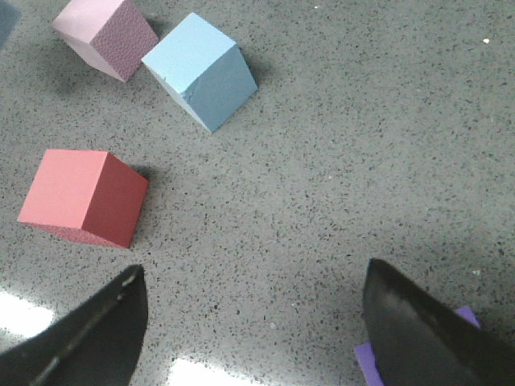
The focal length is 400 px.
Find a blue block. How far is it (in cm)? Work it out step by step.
Location: (197, 62)
Opposite edges: (168, 34), (238, 106)
Span in pixels = sqrt((238 - 168)**2 + (106 - 34)**2) = 100 px
Physical span ~ 8.2 cm
Distance from the camera = focal length * physical span / span in pixels = 400 * 8.2 / 100 = 32.8 cm
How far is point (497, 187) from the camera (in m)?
0.271
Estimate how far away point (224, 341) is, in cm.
28.3
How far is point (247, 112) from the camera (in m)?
0.354
